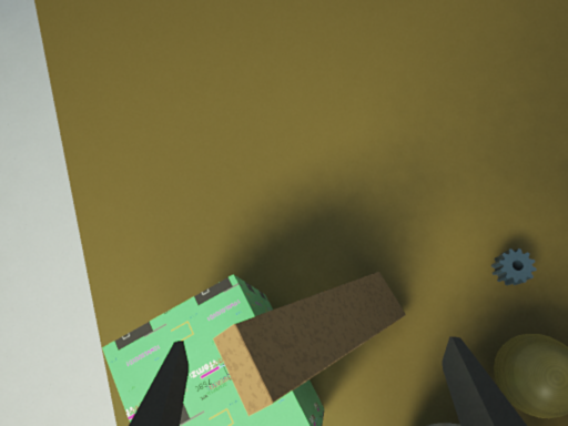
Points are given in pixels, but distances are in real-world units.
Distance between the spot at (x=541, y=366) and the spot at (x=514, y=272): 8 centimeters
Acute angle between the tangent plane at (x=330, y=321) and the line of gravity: 33°
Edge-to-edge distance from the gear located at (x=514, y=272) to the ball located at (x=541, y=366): 4 centimeters
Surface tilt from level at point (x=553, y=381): 7°
